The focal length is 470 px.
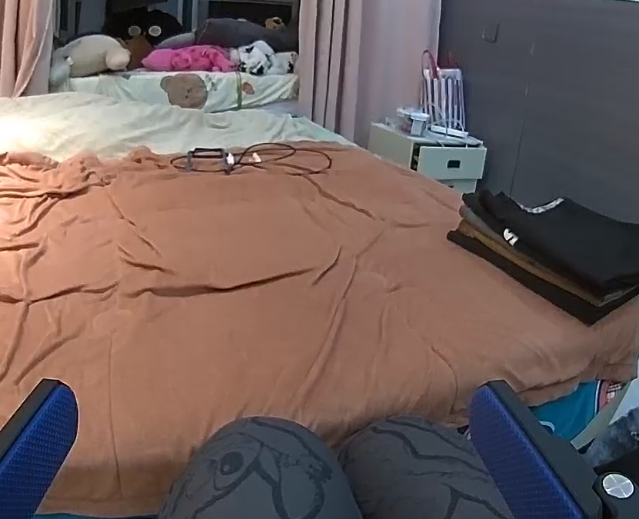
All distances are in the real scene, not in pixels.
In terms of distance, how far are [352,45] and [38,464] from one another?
207.6 cm

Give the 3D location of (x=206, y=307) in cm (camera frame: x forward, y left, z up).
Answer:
(59.6, 14.4, -6.3)

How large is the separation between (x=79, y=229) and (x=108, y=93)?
1.157 m

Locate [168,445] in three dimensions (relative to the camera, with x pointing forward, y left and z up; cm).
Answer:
(38.7, 13.1, -16.8)

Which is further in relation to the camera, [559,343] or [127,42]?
[127,42]

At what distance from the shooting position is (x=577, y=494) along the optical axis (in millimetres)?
70

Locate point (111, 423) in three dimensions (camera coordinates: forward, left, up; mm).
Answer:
(391, 189, -154)

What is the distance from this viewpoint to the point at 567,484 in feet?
0.239

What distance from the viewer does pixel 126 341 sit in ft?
1.661

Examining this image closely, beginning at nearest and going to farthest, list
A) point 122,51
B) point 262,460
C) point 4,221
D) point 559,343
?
point 262,460, point 559,343, point 4,221, point 122,51

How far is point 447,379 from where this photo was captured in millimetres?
522

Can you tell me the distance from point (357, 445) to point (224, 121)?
1.395 m

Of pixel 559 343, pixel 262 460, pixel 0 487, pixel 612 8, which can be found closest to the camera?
pixel 0 487

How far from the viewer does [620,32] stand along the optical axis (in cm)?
129.5

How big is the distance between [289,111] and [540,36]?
1.149 meters

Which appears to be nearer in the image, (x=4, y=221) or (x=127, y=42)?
(x=4, y=221)

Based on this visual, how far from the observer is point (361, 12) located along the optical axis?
1.858m

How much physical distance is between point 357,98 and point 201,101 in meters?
0.693

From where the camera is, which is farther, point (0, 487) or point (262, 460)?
point (262, 460)

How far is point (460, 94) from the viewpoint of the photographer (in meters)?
2.055

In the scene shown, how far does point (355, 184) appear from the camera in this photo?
3.568 ft

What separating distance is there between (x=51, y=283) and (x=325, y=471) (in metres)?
0.496

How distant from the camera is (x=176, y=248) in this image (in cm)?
73.9
